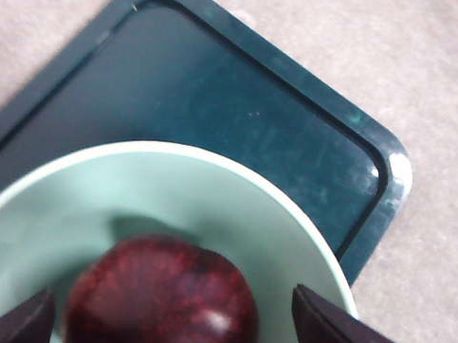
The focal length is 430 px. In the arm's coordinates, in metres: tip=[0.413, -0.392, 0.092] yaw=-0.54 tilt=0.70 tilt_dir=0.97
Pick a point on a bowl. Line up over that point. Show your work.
Bowl: at (59, 218)
Going straight down, the gripper lands at: (178, 299)
Error right in the image ≈ -0.040 m
Error up in the image ≈ 0.031 m
Image right, in the arm's axes = (cos(yaw), sin(yaw)) = (cos(-0.54), sin(-0.54)) = (0.858, -0.514)
Image up, in the arm's axes = (-sin(yaw), cos(yaw)) = (0.514, 0.858)
Move = error right × image right + error up × image up = -0.040 × (0.858, -0.514) + 0.031 × (0.514, 0.858) = (-0.018, 0.047) m
Goal = tip + move = (0.413, -0.392) + (-0.018, 0.047) = (0.395, -0.345) m
Distance to move = √((-0.018)² + 0.047²) = 0.050 m
Lined up before the move (within 0.02 m)? 0.050 ≥ 0.02, so no
